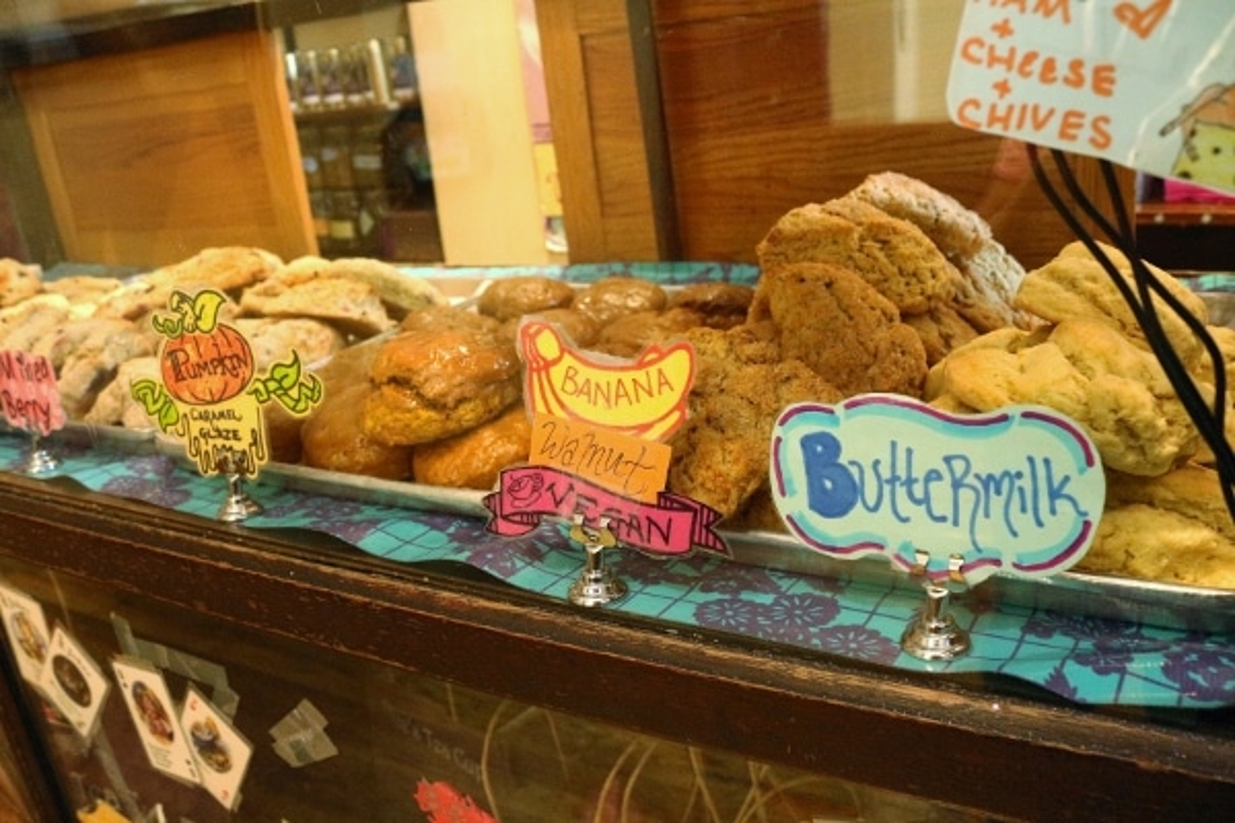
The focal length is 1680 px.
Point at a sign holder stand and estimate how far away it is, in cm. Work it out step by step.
Pixel: (595, 566)
Edge pixels: (581, 515), (597, 603)
Apparent span = sqrt((597 - 581)^2 + (603 - 515)^2) = 89 px
True span ≈ 4.3 cm
Distance = focal length * true span / apparent span = 1680 * 4.3 / 89 = 81.2 cm
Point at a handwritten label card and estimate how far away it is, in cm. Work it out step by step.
Pixel: (937, 486)
Edge pixels: (772, 466), (1102, 503)
Apparent span = sqrt((1102 - 772)^2 + (503 - 466)^2) = 332 px
True span ≈ 13.6 cm
Distance = focal length * true span / apparent span = 1680 * 13.6 / 332 = 68.8 cm
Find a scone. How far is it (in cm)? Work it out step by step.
Pixel: (1081, 391)
Edge pixels: (949, 354), (1198, 435)
Apparent span = sqrt((1198 - 949)^2 + (435 - 354)^2) = 262 px
True span ≈ 10.9 cm
Distance = focal length * true span / apparent span = 1680 * 10.9 / 262 = 69.9 cm
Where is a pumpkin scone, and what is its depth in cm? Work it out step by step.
Pixel: (439, 385)
Edge pixels: (363, 410), (519, 361)
Apparent span = sqrt((519 - 363)^2 + (410 - 361)^2) = 164 px
True span ≈ 8.7 cm
Distance = focal length * true span / apparent span = 1680 * 8.7 / 164 = 89.1 cm
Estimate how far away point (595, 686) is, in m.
0.782
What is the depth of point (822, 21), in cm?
98.0
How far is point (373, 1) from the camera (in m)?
1.024
